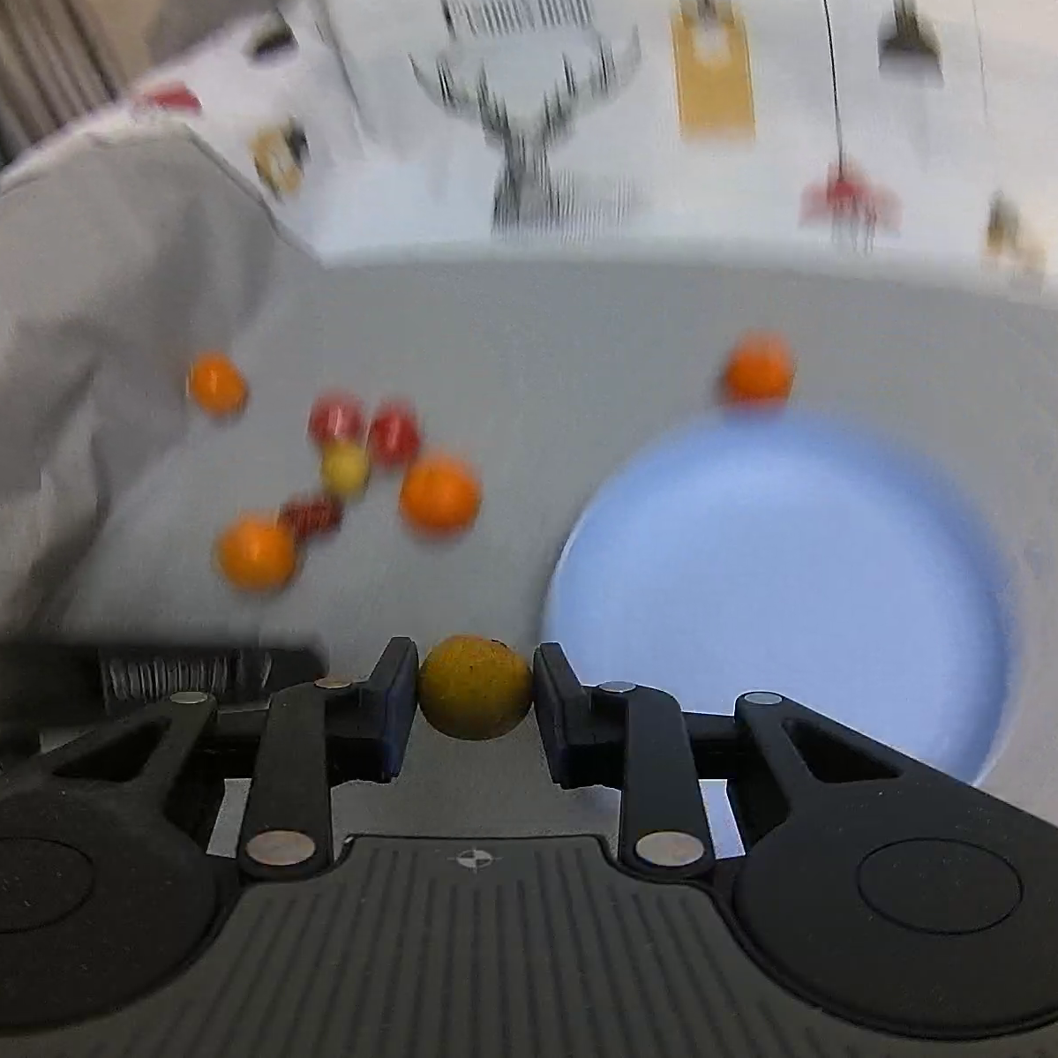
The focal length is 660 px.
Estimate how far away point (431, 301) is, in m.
0.438
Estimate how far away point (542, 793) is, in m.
0.237
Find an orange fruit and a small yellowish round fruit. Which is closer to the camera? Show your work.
Orange fruit: pixel (759, 371), depth ≈ 31.5 cm
Small yellowish round fruit: pixel (476, 686), depth ≈ 12.2 cm
Comparison: 12.2 < 31.5
Closer to the camera: small yellowish round fruit
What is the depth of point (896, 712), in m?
0.216
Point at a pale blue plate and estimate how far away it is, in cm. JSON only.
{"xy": [784, 582], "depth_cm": 26.4}
